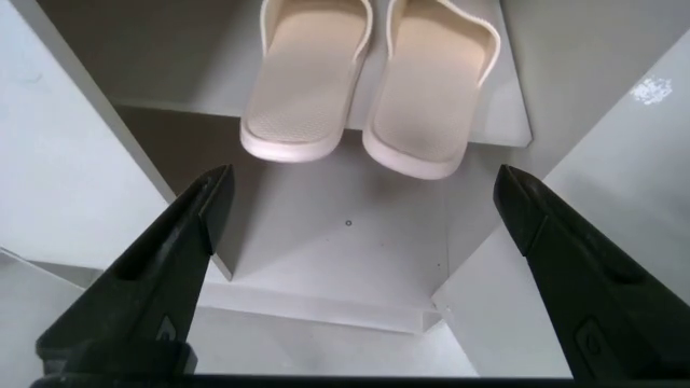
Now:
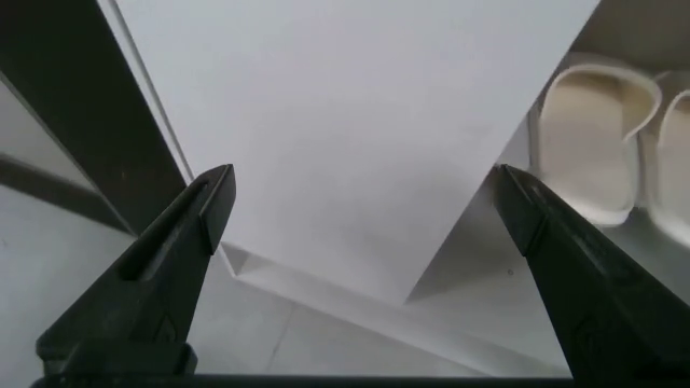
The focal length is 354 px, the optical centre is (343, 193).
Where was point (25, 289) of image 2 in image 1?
out of view
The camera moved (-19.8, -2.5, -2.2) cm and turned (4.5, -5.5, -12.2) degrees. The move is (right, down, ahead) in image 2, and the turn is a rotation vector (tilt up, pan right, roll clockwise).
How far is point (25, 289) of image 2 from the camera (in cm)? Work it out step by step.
Match in image 1: out of view, so can't triangulate
Estimated depth: about 61.7 cm
